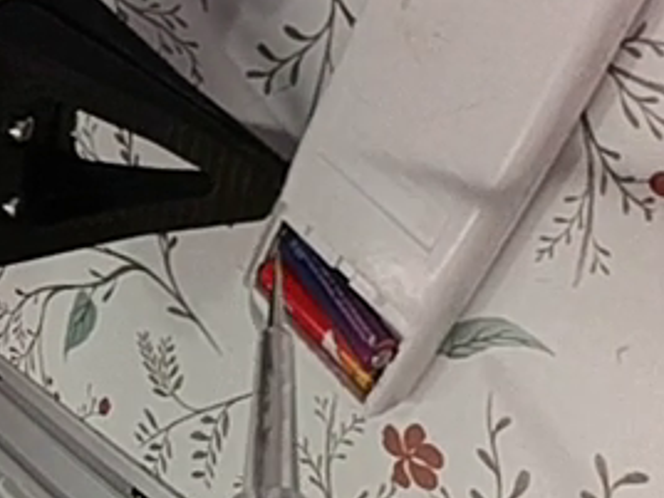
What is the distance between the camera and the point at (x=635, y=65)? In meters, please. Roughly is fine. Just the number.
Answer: 0.16
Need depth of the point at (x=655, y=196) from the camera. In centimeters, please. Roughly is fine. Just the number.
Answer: 16
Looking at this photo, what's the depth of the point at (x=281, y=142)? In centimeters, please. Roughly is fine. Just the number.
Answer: 23
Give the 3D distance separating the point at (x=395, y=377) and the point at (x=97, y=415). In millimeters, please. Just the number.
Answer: 153
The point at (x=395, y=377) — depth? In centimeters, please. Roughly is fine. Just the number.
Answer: 19
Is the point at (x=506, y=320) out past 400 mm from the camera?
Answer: no
